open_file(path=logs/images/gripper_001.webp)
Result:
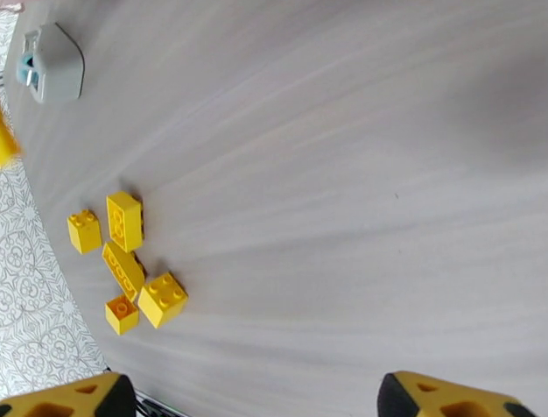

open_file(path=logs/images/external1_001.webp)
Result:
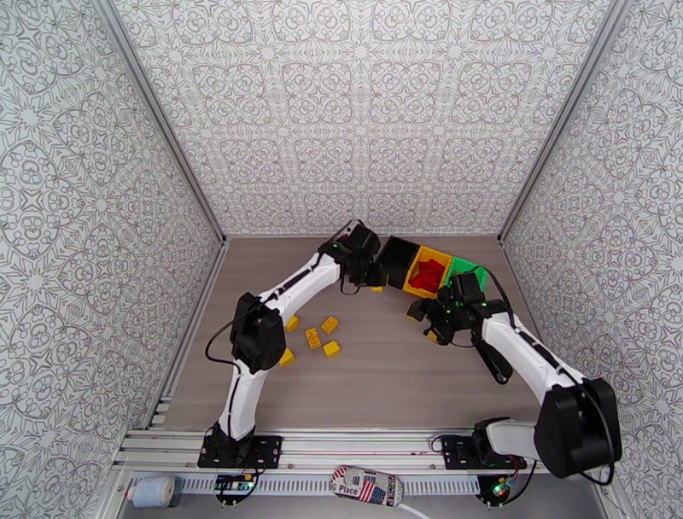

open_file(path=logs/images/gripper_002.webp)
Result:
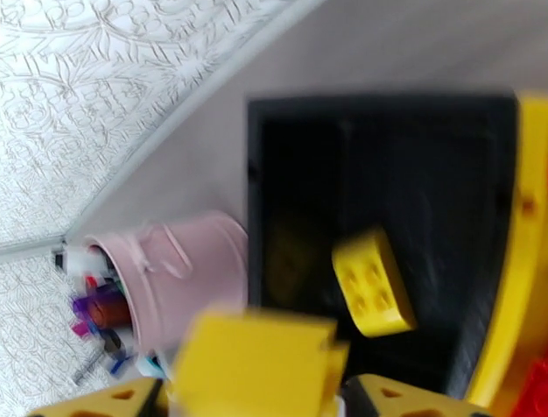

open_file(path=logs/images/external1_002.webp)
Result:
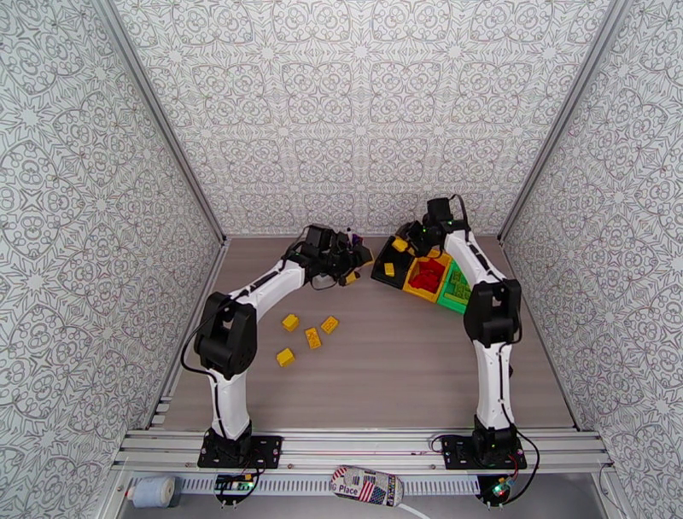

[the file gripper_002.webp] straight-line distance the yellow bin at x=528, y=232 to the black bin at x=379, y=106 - 2.7 inches
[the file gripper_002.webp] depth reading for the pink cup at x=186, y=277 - 9.2 inches
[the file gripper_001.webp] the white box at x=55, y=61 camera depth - 11.7 inches
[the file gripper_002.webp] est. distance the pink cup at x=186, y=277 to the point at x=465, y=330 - 6.9 inches
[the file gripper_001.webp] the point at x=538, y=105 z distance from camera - 4.5 inches
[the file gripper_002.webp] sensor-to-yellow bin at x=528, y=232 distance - 3.7 inches
